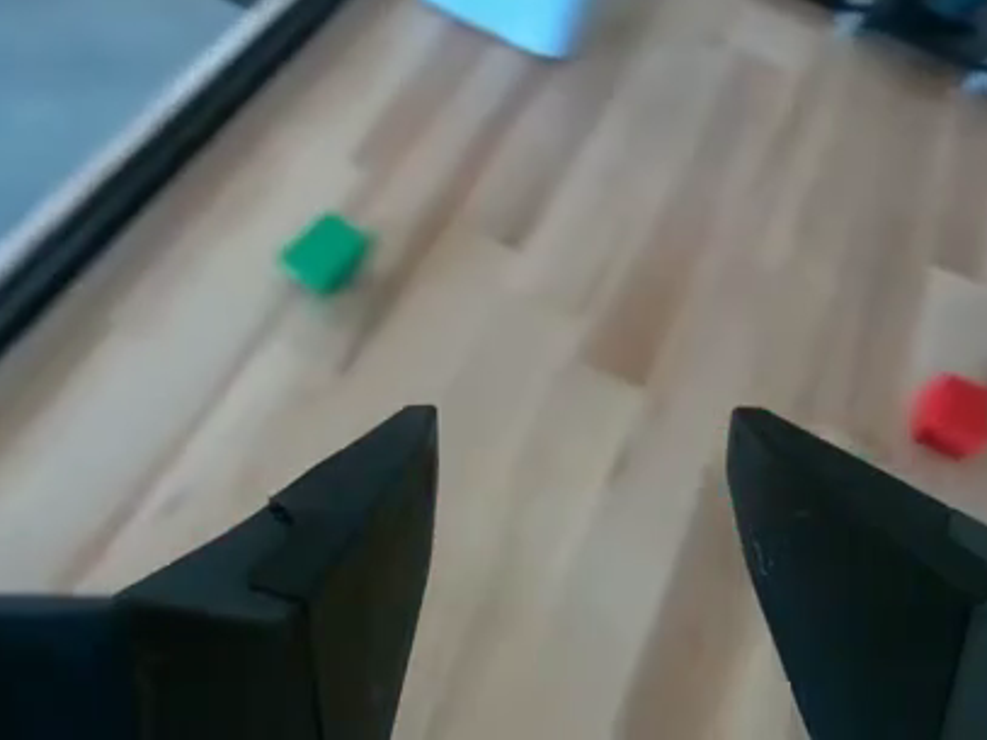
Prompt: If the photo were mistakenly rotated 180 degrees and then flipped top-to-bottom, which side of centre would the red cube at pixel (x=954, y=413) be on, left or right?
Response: left

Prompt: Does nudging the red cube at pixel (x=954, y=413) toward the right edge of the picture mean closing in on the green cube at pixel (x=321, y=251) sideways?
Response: no

